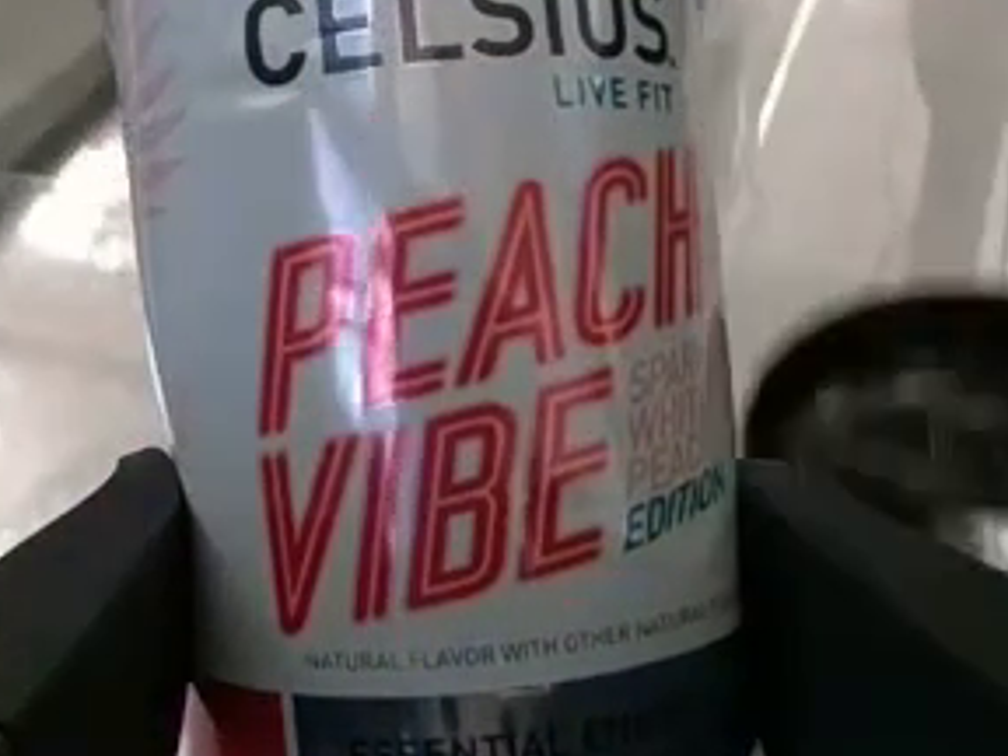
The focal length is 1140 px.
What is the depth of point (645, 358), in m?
0.085
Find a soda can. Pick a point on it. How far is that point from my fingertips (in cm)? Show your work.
Where the fingertips would meet: pixel (481, 514), depth ≈ 11.0 cm
Soda can: pixel (456, 376), depth ≈ 8.1 cm
Forward = object depth - fingertip depth = 8.1 - 11.0 = -2.9 cm
Right of the fingertips ≈ -0.4 cm
Down from the fingertips ≈ -1.5 cm
Distance = √(forward² + right² + down²) = √((-2.9)² + (-0.4)² + (-1.5)²) = 3.3 cm
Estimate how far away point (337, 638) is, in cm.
8.3
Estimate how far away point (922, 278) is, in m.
0.358
